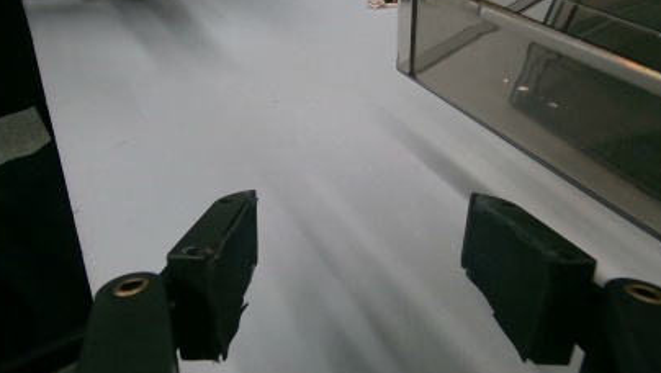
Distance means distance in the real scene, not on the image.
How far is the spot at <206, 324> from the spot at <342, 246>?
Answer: approximately 8.5 centimeters
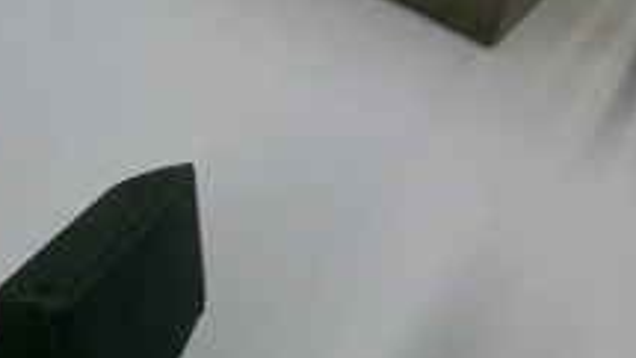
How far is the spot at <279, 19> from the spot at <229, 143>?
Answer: approximately 7.4 centimeters
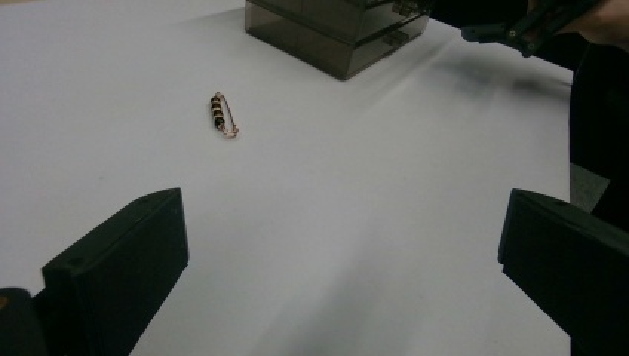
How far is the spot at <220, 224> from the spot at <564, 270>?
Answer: approximately 15.2 centimeters
